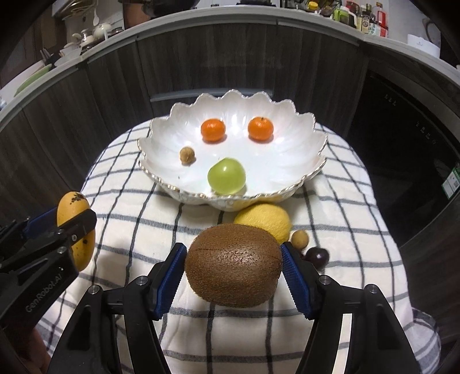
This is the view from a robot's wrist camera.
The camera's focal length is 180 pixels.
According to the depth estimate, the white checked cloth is 13.8 cm from the camera.
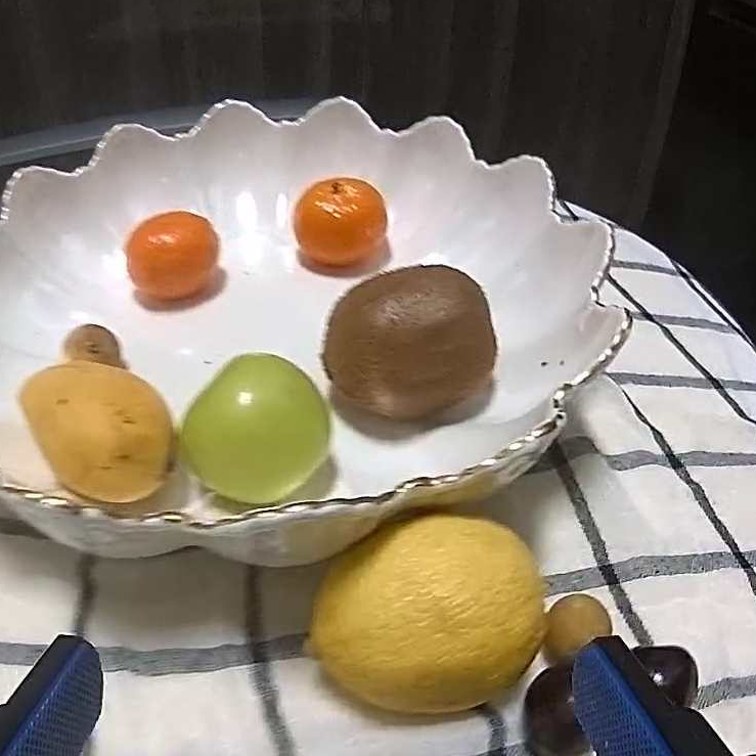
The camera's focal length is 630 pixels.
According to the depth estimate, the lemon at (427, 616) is 14.6 cm from the camera.
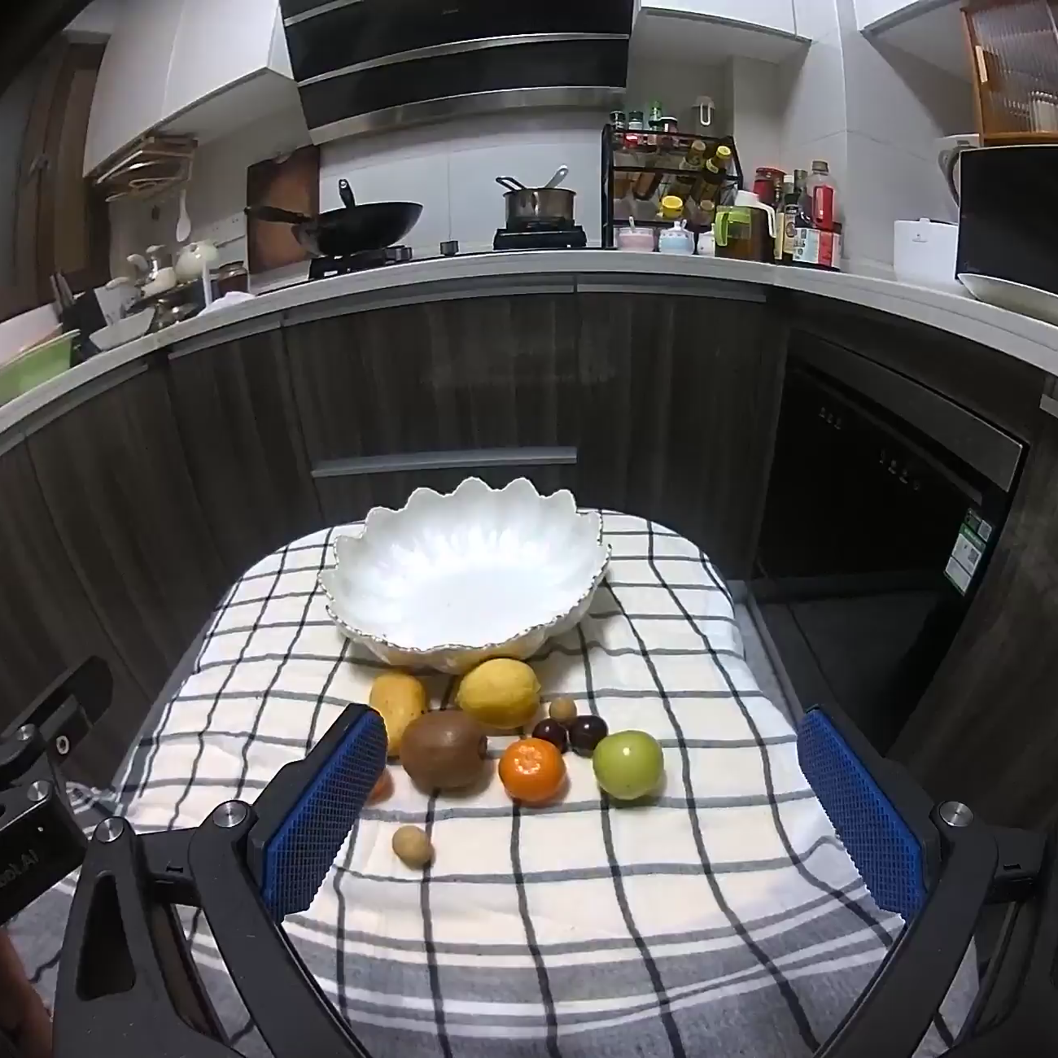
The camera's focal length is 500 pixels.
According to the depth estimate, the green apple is 30.8 cm from the camera.
